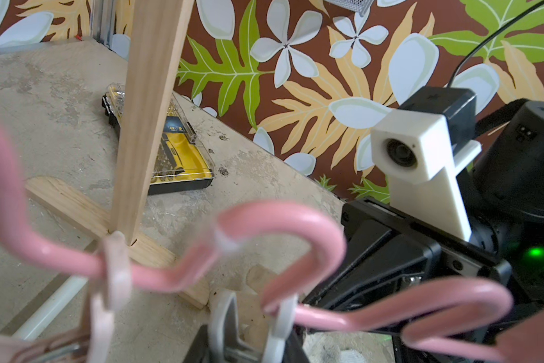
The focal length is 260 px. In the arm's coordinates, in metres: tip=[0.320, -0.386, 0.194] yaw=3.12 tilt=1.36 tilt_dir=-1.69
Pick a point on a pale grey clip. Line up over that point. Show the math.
Pale grey clip: pixel (231, 361)
Going straight down, the gripper lands at: (247, 337)
Offset right in the picture ~ -0.009 m
Offset up in the picture ~ -0.009 m
Picture right, in the arm's axes = (cos(yaw), sin(yaw)) = (cos(3.12), sin(3.12)) = (-1.000, 0.022)
Picture up, in the arm's axes = (-sin(yaw), cos(yaw)) = (-0.022, -1.000)
Move = offset right * picture right + offset up * picture up = -0.009 * (-1.000, 0.022) + (-0.009) * (-0.022, -1.000) = (0.009, 0.009) m
Goal = tip + move = (0.320, -0.386) + (0.009, 0.009) = (0.329, -0.377) m
Length of the move = sqrt(0.009**2 + 0.009**2) = 0.013 m
Already lined up (within 0.02 m)? 0.013 < 0.02, so yes
